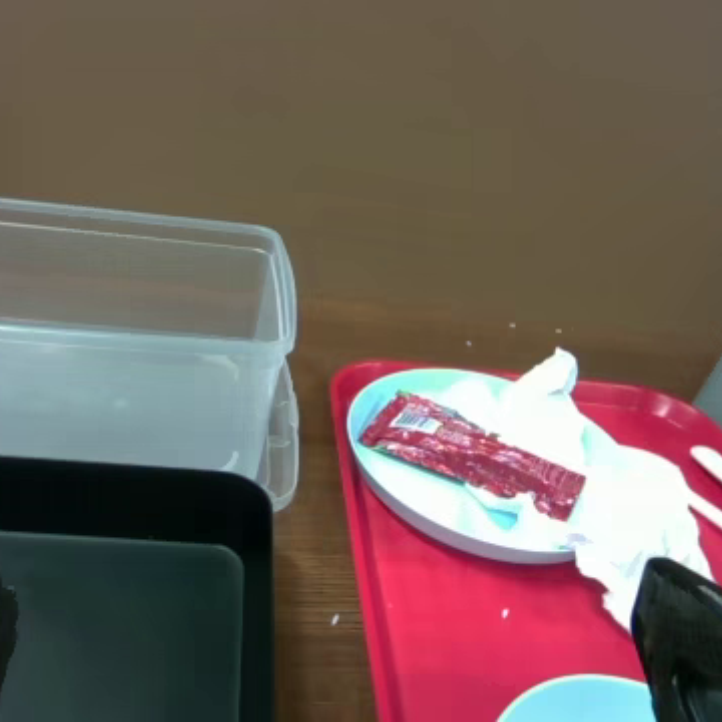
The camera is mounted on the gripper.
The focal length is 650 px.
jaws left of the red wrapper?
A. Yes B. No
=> A.
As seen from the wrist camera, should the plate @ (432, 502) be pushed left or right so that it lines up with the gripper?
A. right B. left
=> B.
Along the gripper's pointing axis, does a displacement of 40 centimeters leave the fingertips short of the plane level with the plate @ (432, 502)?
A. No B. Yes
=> A.
